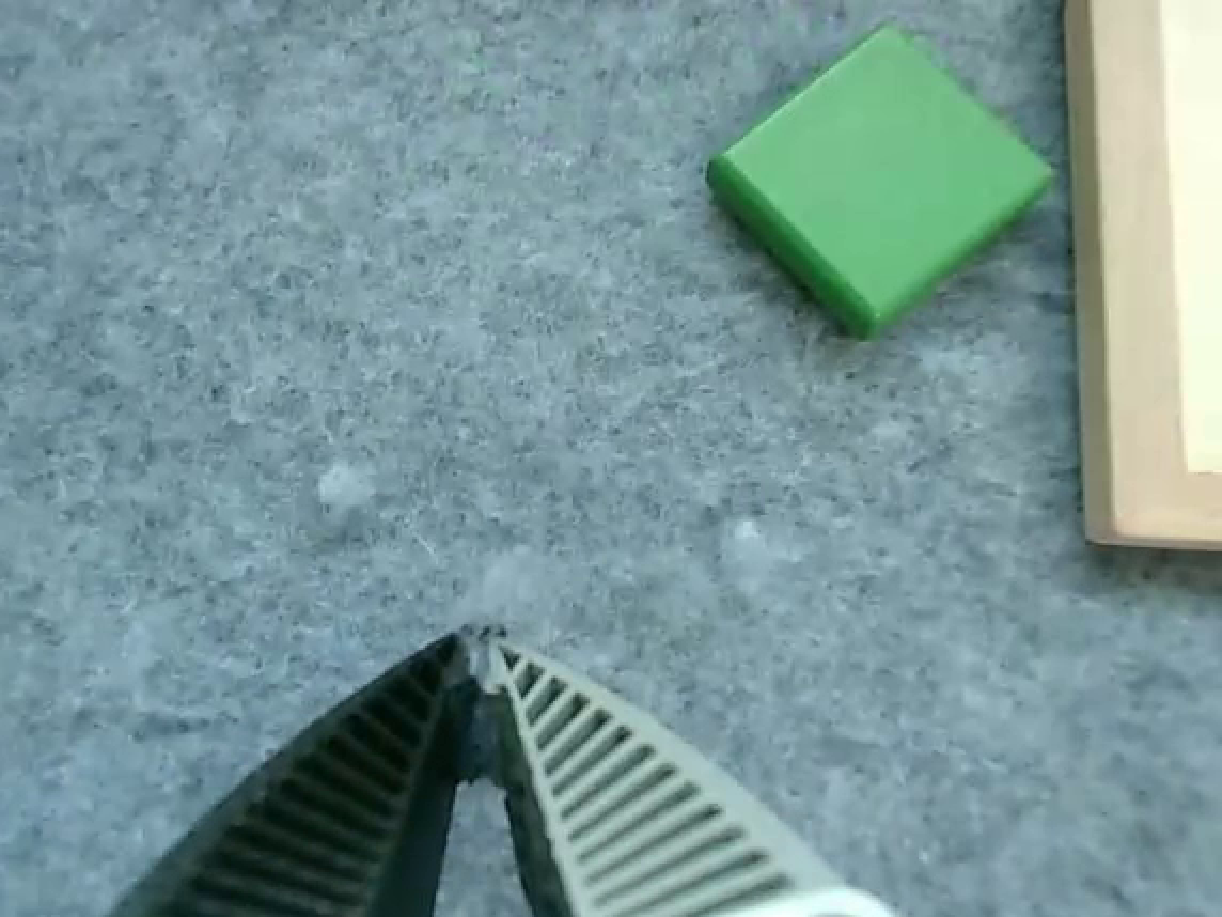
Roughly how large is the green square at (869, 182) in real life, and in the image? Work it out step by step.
Physical size: about 3.6 cm
Edge pixels: (784, 269), (962, 90)
Apparent size = sqrt((962 - 784)^2 + (269 - 90)^2) = 252 px
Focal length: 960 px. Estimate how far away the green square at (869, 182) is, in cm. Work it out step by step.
Distance = focal length * physical size / apparent size = 960 * 3.6 / 252 = 13.7 cm
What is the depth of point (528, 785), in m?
0.102
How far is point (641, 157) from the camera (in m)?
0.152
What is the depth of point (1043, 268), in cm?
14.4
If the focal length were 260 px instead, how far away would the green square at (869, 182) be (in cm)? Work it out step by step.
Distance = focal length * physical size / apparent size = 260 * 3.6 / 252 = 3.7 cm
